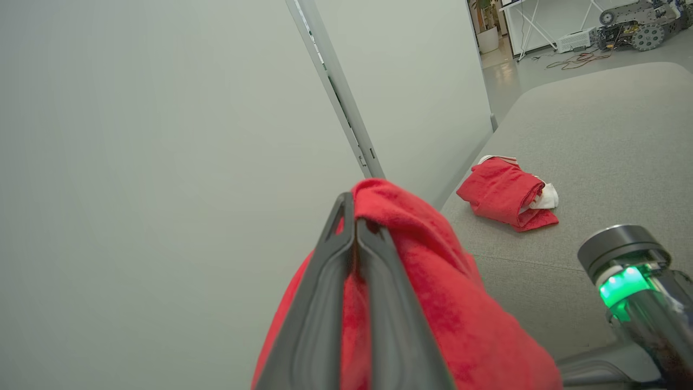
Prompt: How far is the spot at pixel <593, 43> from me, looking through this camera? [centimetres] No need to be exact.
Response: About 232 cm

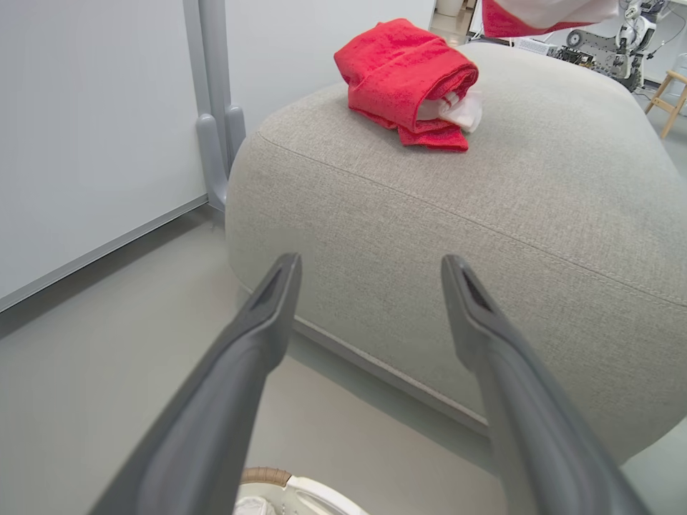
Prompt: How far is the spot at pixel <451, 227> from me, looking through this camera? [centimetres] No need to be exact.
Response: About 31 cm

